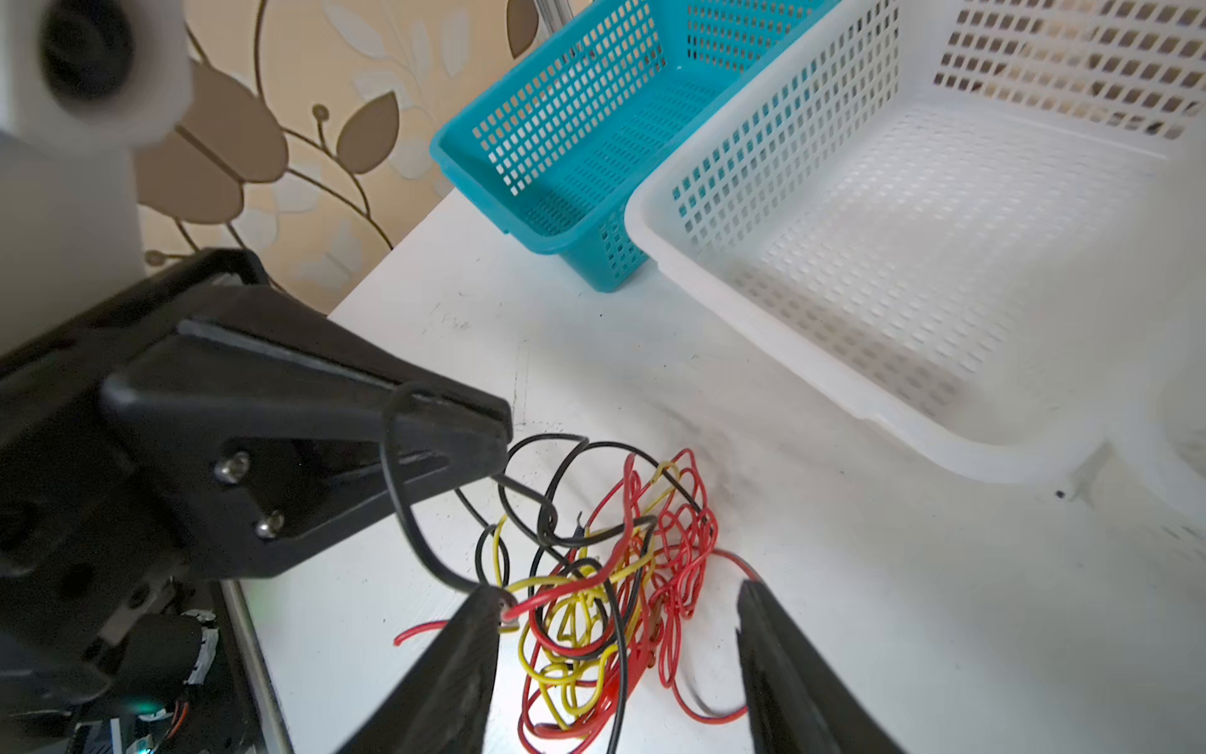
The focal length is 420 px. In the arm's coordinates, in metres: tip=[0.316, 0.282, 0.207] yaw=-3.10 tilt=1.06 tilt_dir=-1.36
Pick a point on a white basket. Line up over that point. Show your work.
White basket: pixel (931, 210)
Spot straight below the gripper: (708, 635)
Error right in the picture ~ 0.208 m
Error up in the picture ~ 0.263 m
Picture right, in the arm's axes = (cos(yaw), sin(yaw)) = (cos(-3.10), sin(-3.10)) = (-0.999, -0.042)
Picture up, in the arm's axes = (-sin(yaw), cos(yaw)) = (0.042, -0.999)
Move = error right * picture right + error up * picture up = 0.208 * (-0.999, -0.042) + 0.263 * (0.042, -0.999) = (-0.197, -0.271) m
Target = tip + move = (0.316, 0.282) + (-0.197, -0.271) = (0.119, 0.011) m
Length of the move = sqrt((-0.197)**2 + (-0.271)**2) = 0.335 m
Already lined up (within 0.02 m)? 0.335 >= 0.02, so no
